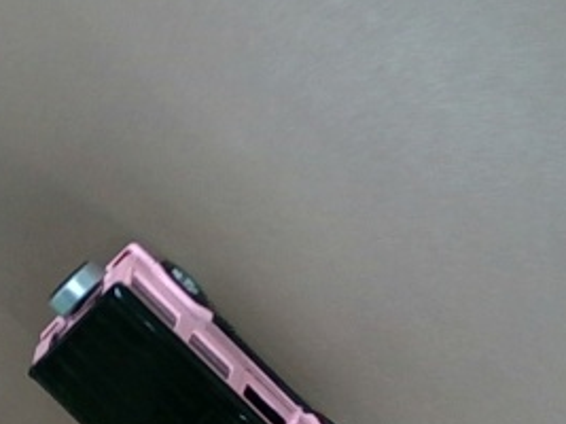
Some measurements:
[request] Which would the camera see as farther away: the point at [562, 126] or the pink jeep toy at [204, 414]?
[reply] The point at [562, 126] is further away.
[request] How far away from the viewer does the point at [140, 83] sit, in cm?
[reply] The camera is 28.6 cm from the point at [140, 83].
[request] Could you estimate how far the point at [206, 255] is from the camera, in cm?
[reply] 29.4 cm from the camera.
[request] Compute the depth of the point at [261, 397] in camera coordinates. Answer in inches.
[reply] That's 10.6 in.
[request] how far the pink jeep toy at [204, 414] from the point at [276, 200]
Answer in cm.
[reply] approx 8.1 cm
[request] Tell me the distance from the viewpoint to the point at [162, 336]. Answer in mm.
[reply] Roughly 248 mm.
